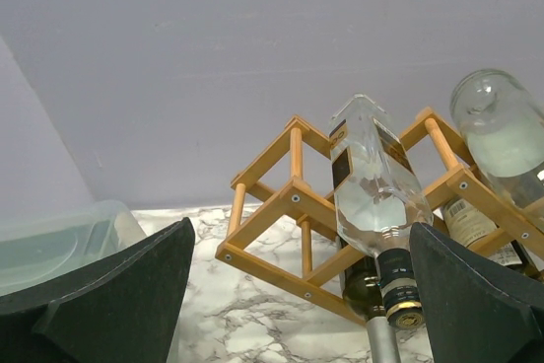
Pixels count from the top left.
the brown label seen at (x=390, y=143) approach depth from the fingertips - 19.3 cm.
TCP to the wine rack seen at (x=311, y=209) along tool axis - 12.7 cm.
distance from fingertips to the wine bottle seen at (x=469, y=226) - 36.9 cm.
lateral move to align with the brown label seen at (x=390, y=143) - 7.8 cm to the right.
